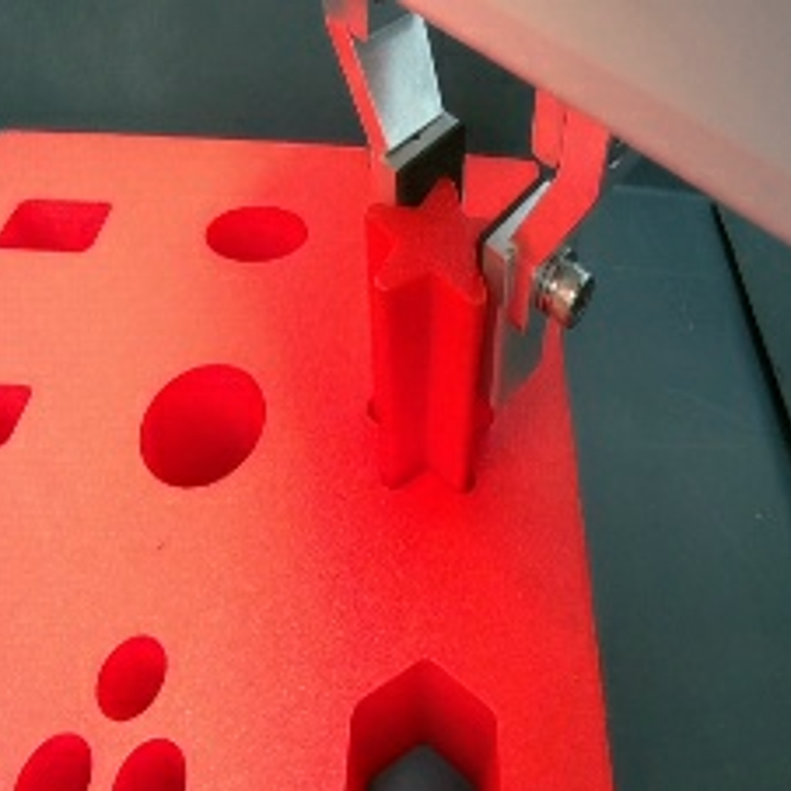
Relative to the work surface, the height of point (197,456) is 22mm.
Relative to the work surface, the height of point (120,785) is 42mm.
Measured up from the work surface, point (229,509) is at 44mm.
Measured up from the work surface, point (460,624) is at 44mm.
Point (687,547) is 0mm above the work surface.
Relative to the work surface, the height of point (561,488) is 44mm.
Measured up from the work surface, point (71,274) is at 41mm.
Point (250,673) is 44mm above the work surface.
